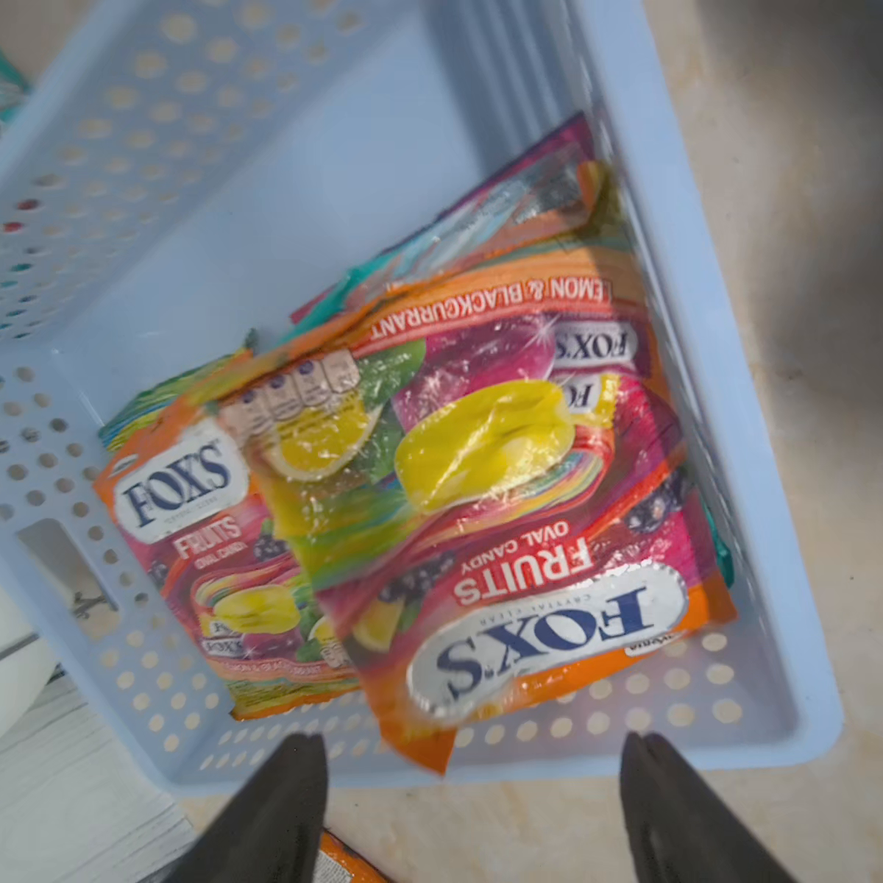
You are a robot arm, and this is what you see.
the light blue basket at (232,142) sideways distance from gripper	8.4 centimetres left
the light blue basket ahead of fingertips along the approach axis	15.3 centimetres
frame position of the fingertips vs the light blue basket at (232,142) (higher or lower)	lower
